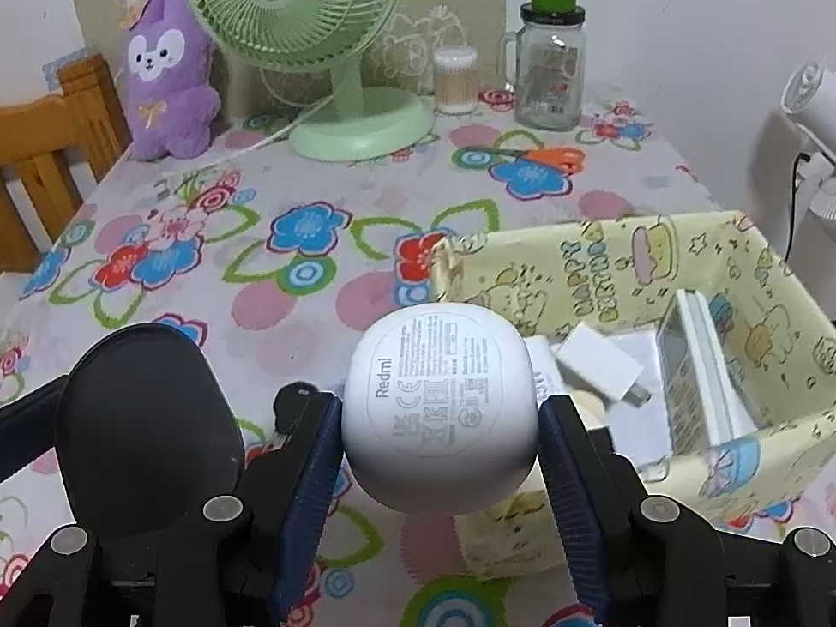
Prompt: Estimate the white case at (439,412)'s real width, not how big it looks in the image. In inches, please. Answer in JSON.
Response: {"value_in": 1.7}

Prompt: distance from the table at (359,236) to the white case at (439,412)? In inches, please. Answer in JSON.
Response: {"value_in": 13.9}

Prompt: Which lies at a shorter distance from the camera: the table at (359,236) or the white case at (439,412)? Answer in JSON.
Response: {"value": "white case"}

